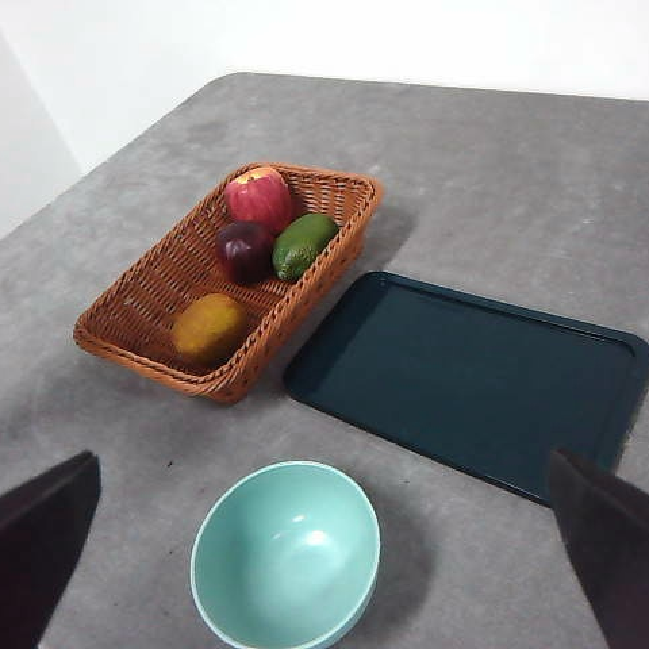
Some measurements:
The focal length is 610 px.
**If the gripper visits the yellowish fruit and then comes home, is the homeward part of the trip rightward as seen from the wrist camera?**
yes

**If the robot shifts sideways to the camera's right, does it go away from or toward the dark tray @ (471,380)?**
toward

